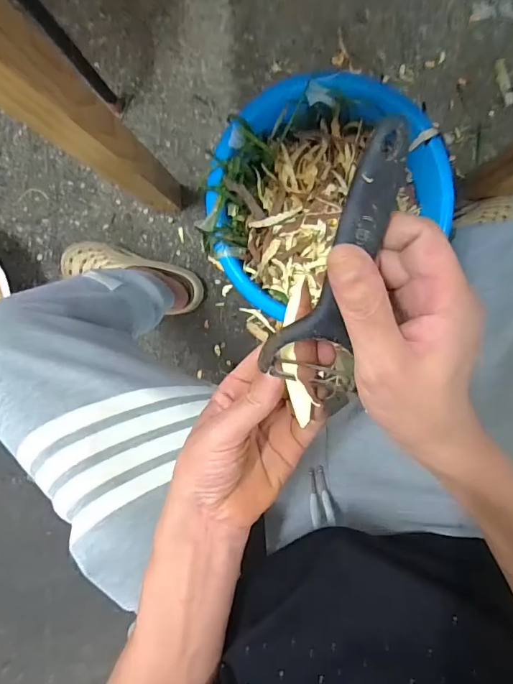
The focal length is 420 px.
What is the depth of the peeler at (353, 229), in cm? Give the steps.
Opposite edges: (389, 117), (323, 380)
Actual size: about 13.9 cm
Size in the image = sqrt((389 - 323)^2 + (380 - 117)^2) = 271 px
Depth = focal length * actual size / size in the image = 420 * 13.9 / 271 = 21.5 cm
